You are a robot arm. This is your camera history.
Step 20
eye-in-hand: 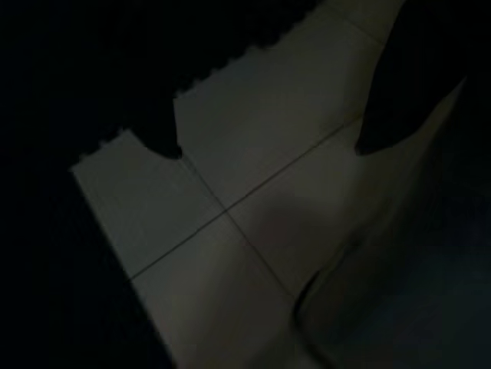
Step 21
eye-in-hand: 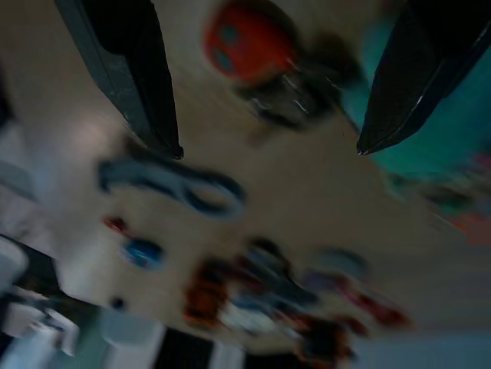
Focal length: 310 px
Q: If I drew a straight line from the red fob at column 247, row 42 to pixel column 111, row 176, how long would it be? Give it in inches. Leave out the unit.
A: 8.8
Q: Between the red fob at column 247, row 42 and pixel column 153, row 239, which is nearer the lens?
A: red fob at column 247, row 42
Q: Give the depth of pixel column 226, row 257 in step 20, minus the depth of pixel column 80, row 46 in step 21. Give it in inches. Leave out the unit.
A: 18.8
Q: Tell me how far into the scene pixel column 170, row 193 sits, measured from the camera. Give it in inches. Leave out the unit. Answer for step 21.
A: 12.8
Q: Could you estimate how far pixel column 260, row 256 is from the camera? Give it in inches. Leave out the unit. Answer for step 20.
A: 21.2
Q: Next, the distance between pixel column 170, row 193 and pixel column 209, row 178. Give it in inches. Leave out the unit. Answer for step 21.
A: 2.2
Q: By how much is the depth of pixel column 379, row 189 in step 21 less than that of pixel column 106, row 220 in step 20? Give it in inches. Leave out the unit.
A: 13.4
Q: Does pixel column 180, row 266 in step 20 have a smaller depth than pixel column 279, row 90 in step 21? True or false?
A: false
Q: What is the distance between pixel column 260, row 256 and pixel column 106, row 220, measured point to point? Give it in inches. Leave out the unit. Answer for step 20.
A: 12.3
